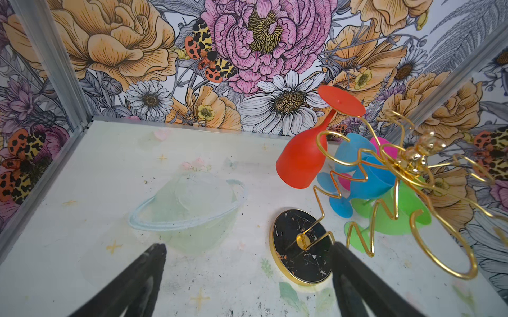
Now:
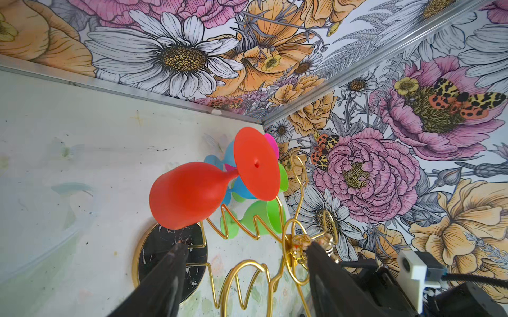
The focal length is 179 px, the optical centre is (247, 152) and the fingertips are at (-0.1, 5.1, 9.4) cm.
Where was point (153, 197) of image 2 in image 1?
[279, 167]
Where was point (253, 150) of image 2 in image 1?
[335, 96]
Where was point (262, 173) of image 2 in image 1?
[345, 105]
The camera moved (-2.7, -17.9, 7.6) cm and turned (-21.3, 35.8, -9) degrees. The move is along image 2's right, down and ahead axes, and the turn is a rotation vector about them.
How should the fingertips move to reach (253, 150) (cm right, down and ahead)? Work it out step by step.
Match in image 1: (335, 96)
Lens distortion: small
With the camera's turn undone = (335, 96) rotated by (21.3, -35.8, 9) degrees = (234, 28)
Shift in y = 28 - 150 = -122 px
Pixels from centre = 28 - 152 = -124 px
Depth = (focal length * move down - pixels from centre * move ahead) / shift = (179 * (-17.9) - (-124) * 7.6) / (-122) = (-3204.1 - (-942.4)) / (-122) = -2261.7 / (-122) = 18.5 cm
Right of the camera = (x - centre x) * depth / focal length = (253 - 247) * 18.5 / 179 = 0.6 cm
Down from the camera = (y - centre y) * depth / focal length = (150 - 152) * 18.5 / 179 = -0.2 cm
Offset = (right, down, depth) - fingertips = (0.6, -0.2, 18.5) - (-0.1, 5.1, 9.4) = (0.7, -5.3, 9.1) cm
Between the fingers? no
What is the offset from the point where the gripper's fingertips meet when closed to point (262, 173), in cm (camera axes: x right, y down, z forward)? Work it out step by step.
Match in image 1: (345, 105)
Lens distortion: small
With the camera's turn undone = (345, 105) rotated by (21.3, -35.8, 9) degrees = (241, 43)
Shift in y = 43 - 173 = -130 px
Pixels from centre = 43 - 152 = -109 px
Depth = (focal length * move down - pixels from centre * move ahead) / shift = (179 * (-17.9) - (-109) * 7.6) / (-130) = (-3204.1 - (-828.4)) / (-130) = -2375.7 / (-130) = 18.3 cm
Right of the camera: about 1.5 cm
Down from the camera: about 1.9 cm
Offset = (right, down, depth) - fingertips = (1.5, 1.9, 18.3) - (-0.1, 5.1, 9.4) = (1.6, -3.2, 8.9) cm
Between the fingers? no
